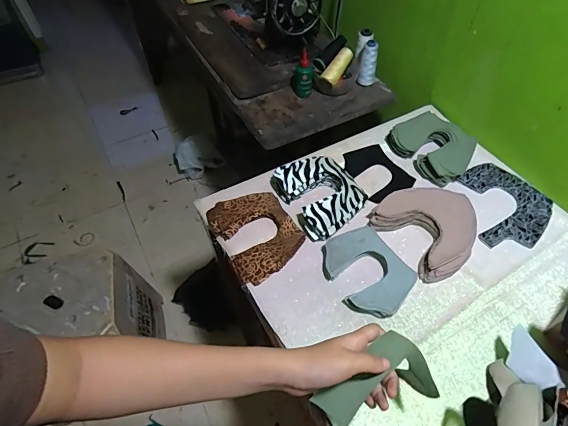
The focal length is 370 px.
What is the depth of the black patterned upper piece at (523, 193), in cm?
73.6
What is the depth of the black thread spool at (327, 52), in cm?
94.1
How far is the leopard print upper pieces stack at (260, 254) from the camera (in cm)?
67.1
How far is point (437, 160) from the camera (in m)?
0.78
